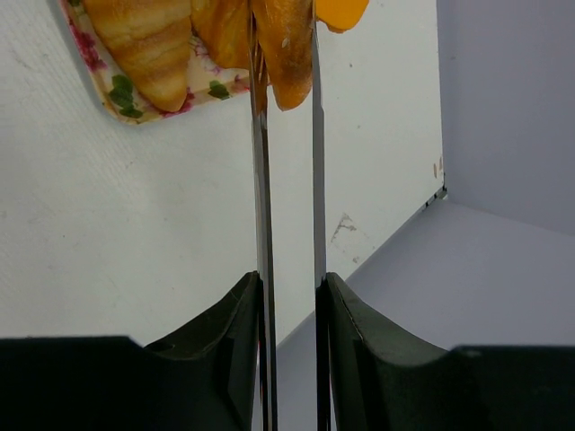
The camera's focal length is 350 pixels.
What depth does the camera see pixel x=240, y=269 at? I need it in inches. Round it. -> Roughly 15 inches from the viewpoint.
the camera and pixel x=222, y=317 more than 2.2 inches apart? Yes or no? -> Yes
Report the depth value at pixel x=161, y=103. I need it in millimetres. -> Estimated at 256 millimetres.
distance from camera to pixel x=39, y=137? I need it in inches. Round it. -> Around 9 inches.
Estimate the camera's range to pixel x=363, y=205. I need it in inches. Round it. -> About 20 inches from the camera.
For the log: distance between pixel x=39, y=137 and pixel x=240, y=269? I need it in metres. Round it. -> I'd say 0.22 metres.
